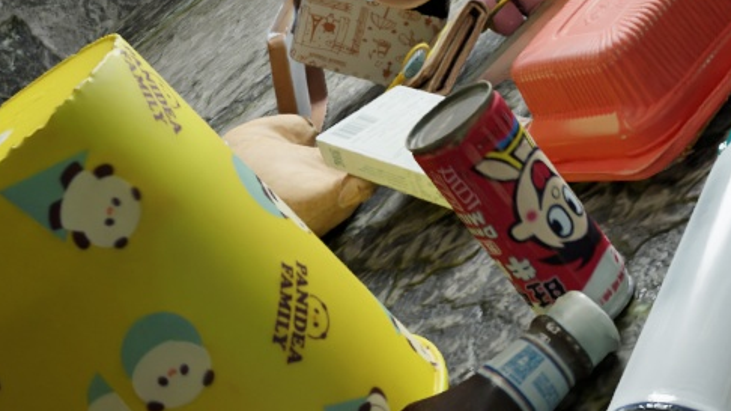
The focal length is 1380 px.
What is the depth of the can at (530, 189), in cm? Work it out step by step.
Opposite edges: (447, 94), (617, 317)
Actual size ~ 14.1 cm
Apparent size = sqrt((617 - 447)**2 + (317 - 94)**2) = 280 px
Depth = focal length * actual size / apparent size = 1380 * 14.1 / 280 = 69.5 cm
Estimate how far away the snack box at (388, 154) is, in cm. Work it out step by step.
Opposite edges: (317, 136), (448, 204)
Actual size ~ 10.4 cm
Apparent size = sqrt((448 - 317)**2 + (204 - 136)**2) = 148 px
Depth = focal length * actual size / apparent size = 1380 * 10.4 / 148 = 97.0 cm
